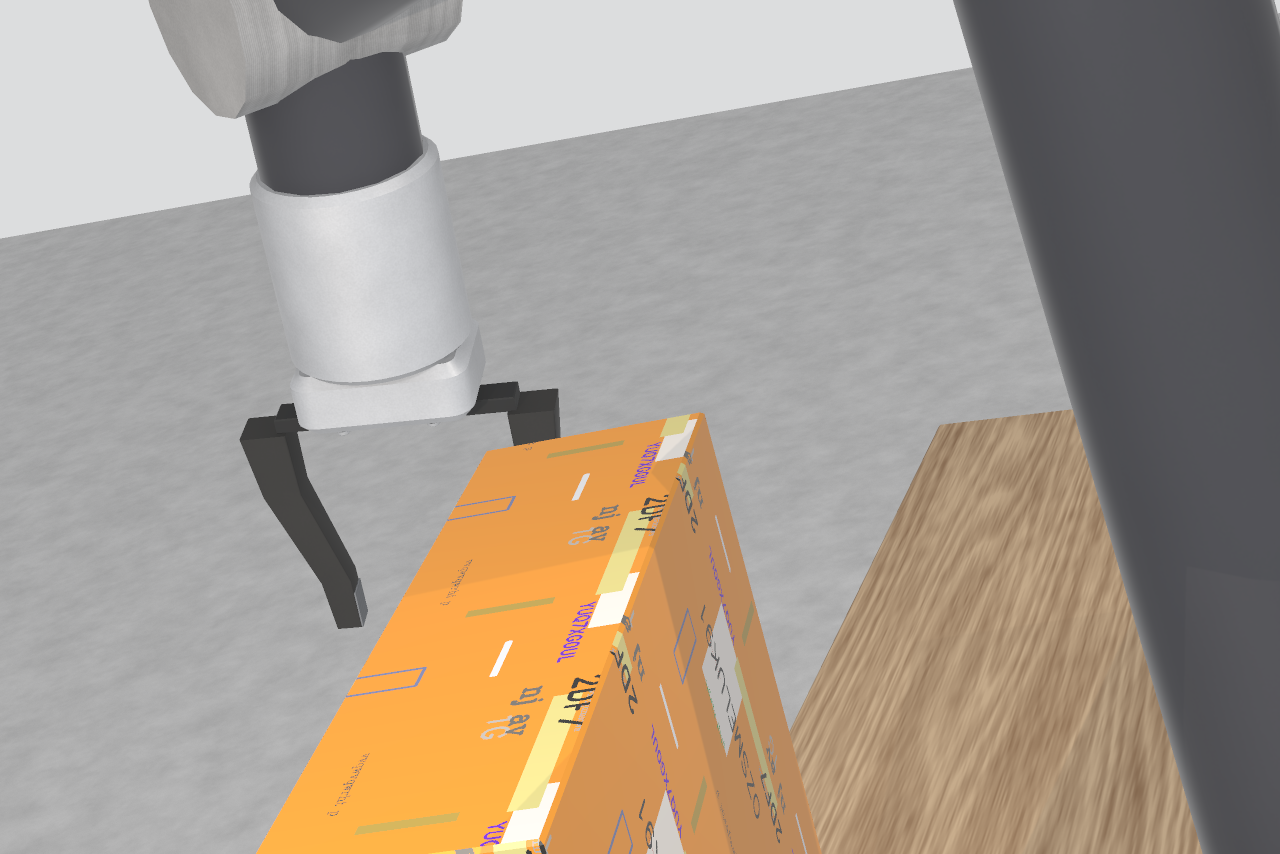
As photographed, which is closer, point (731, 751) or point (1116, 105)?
point (1116, 105)

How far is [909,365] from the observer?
3474mm

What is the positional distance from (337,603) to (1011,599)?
315mm

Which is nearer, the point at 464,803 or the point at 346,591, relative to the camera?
the point at 464,803

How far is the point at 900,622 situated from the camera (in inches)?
41.77

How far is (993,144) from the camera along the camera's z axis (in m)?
4.476

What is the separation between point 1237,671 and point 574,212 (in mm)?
4380

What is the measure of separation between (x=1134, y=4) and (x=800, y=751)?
1.911 feet

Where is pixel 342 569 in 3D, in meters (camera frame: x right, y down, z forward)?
(-0.116, 0.056, 0.914)

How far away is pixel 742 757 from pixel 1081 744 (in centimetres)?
43.9

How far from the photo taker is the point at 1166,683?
487mm

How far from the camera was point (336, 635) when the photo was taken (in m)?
3.086

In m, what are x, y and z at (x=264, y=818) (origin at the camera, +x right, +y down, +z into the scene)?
(-0.425, 0.443, 2.651)

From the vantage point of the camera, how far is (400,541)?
3.342m

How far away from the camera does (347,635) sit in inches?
121.12

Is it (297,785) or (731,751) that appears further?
(731,751)

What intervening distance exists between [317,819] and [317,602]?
2843mm

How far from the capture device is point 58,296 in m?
5.306

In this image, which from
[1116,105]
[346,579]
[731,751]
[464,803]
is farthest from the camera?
[346,579]

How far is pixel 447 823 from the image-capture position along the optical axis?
38.5 cm

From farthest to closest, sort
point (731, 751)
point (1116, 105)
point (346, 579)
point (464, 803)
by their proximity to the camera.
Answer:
point (346, 579)
point (731, 751)
point (1116, 105)
point (464, 803)

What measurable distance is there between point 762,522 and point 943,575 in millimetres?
1976

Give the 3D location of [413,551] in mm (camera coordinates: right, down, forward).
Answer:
(-318, 175, 3293)
